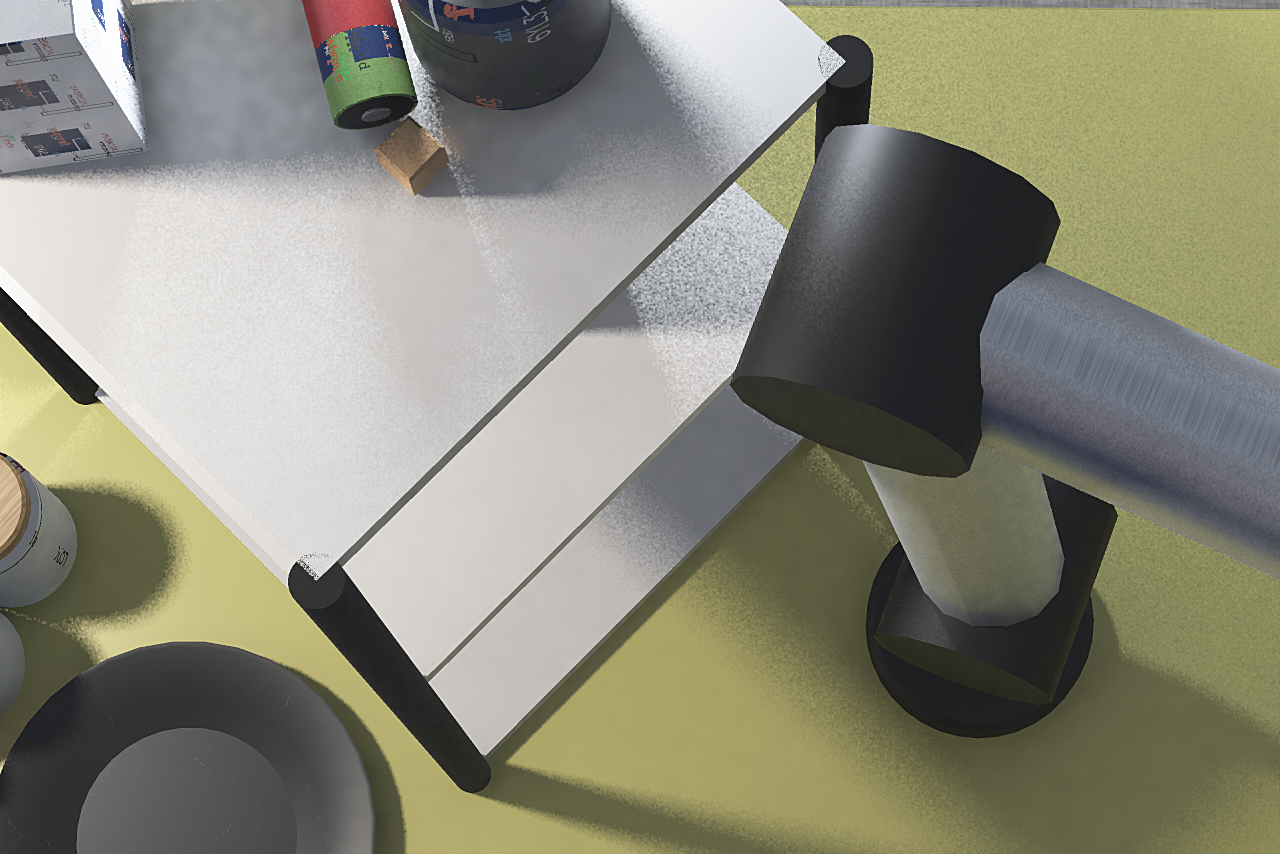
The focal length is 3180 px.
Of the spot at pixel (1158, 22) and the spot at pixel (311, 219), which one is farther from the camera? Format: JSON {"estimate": "spot at pixel (1158, 22)"}
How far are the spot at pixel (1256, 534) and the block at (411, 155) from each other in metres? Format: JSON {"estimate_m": 0.35}
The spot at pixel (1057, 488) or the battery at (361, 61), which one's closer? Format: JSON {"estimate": "battery at (361, 61)"}
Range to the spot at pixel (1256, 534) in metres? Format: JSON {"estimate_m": 1.18}
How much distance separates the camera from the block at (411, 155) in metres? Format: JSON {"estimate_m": 1.20}
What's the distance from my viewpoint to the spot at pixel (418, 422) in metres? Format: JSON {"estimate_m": 1.19}
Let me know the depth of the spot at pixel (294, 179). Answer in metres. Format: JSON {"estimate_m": 1.22}
